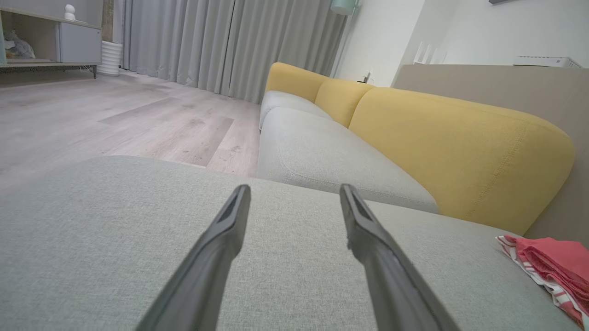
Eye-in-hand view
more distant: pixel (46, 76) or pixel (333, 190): pixel (46, 76)
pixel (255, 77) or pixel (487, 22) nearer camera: pixel (487, 22)
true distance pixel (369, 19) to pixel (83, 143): 2.79 m
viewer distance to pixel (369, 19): 2.43 m
